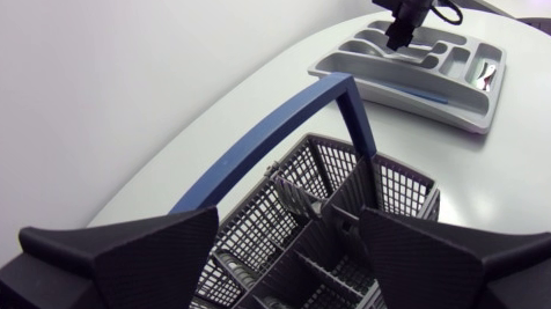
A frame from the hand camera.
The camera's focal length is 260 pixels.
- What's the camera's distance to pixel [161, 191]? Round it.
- 0.52 m
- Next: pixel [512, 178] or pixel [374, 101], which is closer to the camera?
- Pixel [512, 178]
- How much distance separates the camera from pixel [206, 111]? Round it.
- 0.68 m
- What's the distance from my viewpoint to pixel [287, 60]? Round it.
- 0.71 m
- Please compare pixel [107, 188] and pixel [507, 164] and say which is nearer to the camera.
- Pixel [507, 164]
